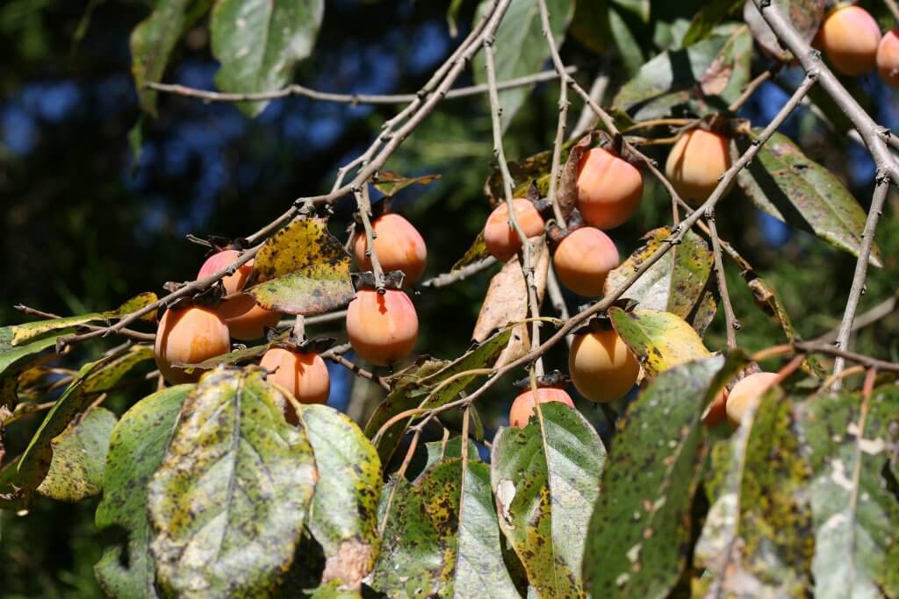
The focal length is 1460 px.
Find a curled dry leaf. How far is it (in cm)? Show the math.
Position in the image: (512, 302)
Edge pixels: (494, 365), (537, 237)
Size in the image = sqrt((537 - 494)^2 + (365 - 237)^2) = 135 px
Real size ≈ 5.7 cm
Distance from the camera = focal length * real size / size in the image = 1460 * 5.7 / 135 = 61.6 cm
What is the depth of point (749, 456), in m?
0.45
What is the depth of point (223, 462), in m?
0.49
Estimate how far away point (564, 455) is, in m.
0.55
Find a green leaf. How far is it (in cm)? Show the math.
Position in the image: (343, 495)
Edge pixels: (333, 409), (356, 588)
Size in the image = sqrt((356 - 333)^2 + (588 - 409)^2) = 180 px
Real size ≈ 6.3 cm
Distance from the camera = focal length * real size / size in the image = 1460 * 6.3 / 180 = 51.1 cm
